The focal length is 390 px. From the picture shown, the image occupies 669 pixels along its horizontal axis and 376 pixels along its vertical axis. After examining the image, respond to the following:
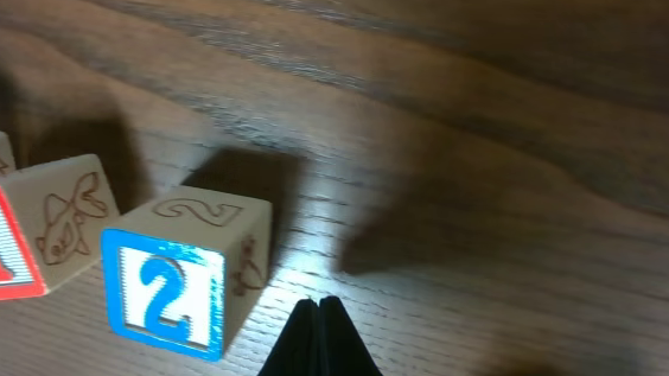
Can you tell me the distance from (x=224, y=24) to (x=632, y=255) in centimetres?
11.1

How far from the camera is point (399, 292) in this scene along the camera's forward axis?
0.348 ft

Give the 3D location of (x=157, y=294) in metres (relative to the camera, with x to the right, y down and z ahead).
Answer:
(-0.039, 0.024, 0.083)

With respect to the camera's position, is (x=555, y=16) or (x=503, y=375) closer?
(x=555, y=16)

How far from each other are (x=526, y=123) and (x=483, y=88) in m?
0.012

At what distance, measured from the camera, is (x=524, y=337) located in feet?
0.339

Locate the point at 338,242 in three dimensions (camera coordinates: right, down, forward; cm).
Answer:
(0.1, 1.5, 10.5)

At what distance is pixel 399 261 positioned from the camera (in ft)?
0.339

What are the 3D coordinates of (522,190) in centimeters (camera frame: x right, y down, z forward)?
(4.4, 0.1, 9.2)

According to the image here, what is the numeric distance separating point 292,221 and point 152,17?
64 mm

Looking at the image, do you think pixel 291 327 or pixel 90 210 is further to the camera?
pixel 90 210

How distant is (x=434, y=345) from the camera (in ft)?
0.359

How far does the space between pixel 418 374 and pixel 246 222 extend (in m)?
0.068

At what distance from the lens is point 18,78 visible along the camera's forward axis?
0.355ft

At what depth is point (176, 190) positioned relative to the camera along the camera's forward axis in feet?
0.340

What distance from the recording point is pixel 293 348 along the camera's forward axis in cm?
6.9

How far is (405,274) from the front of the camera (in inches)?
4.10

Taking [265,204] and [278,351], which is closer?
[278,351]

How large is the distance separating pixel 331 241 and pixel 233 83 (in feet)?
0.161

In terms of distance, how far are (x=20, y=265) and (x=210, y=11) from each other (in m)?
0.077

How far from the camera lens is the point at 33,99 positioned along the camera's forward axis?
109mm
